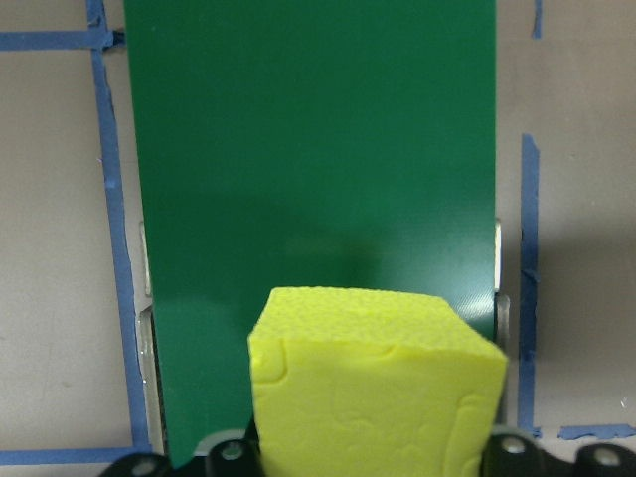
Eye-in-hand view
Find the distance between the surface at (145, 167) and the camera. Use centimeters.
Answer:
19.1 cm
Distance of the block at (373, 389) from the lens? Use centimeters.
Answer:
11.0 cm
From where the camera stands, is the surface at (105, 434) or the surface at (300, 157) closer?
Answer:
the surface at (300, 157)
